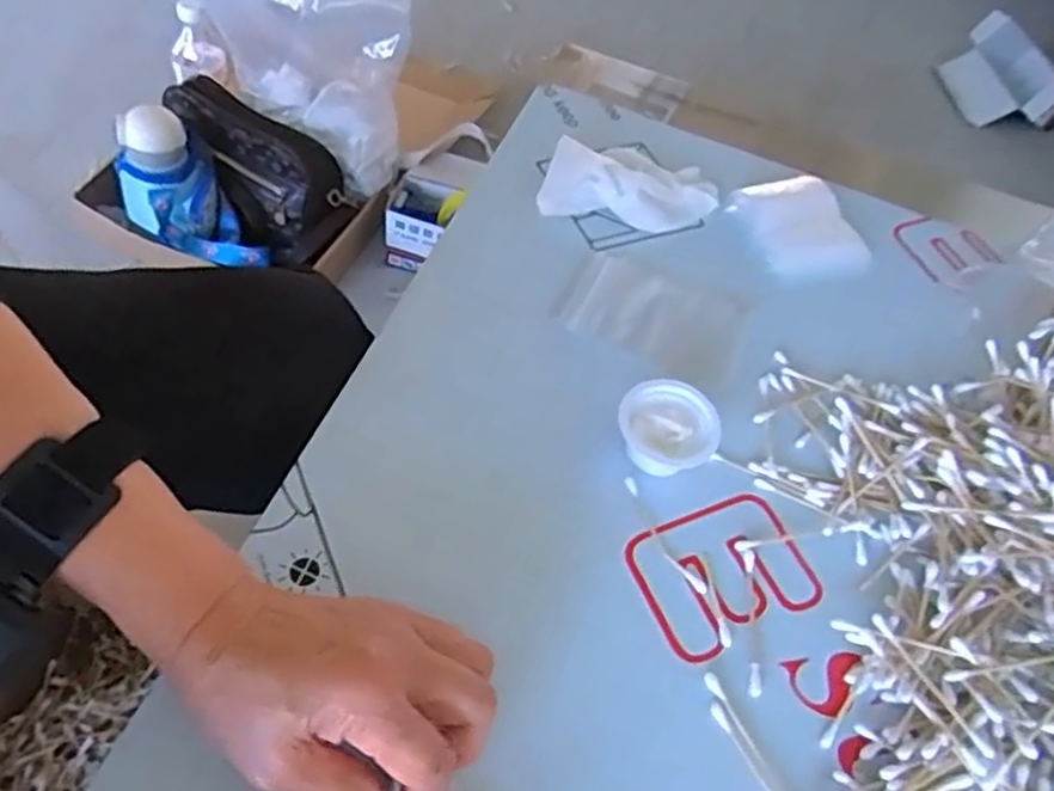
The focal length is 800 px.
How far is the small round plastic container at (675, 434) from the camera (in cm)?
43.8
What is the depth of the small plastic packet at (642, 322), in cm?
50.4
